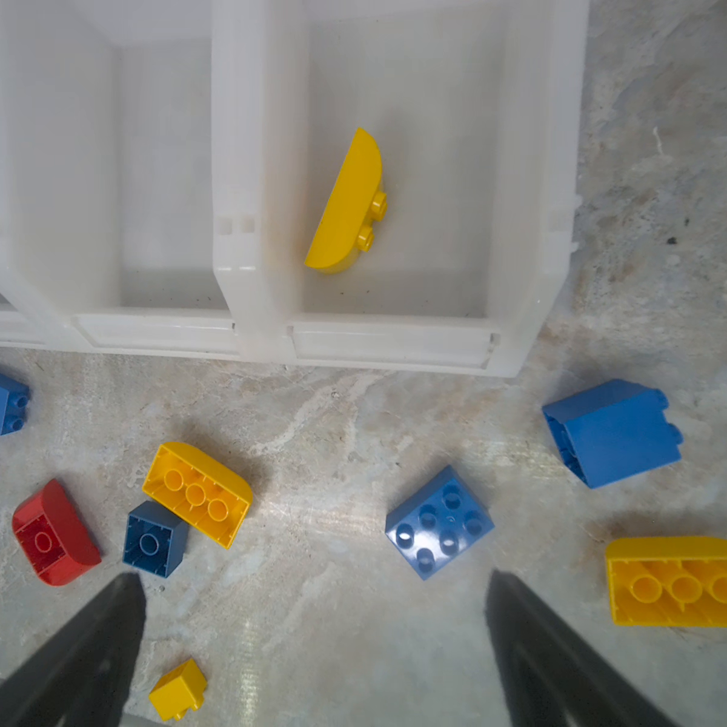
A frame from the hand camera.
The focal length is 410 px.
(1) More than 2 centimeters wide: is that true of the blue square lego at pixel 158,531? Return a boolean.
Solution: True
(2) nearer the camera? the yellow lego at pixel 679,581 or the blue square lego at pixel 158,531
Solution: the yellow lego
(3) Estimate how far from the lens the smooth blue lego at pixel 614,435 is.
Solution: Around 18.3 centimeters.
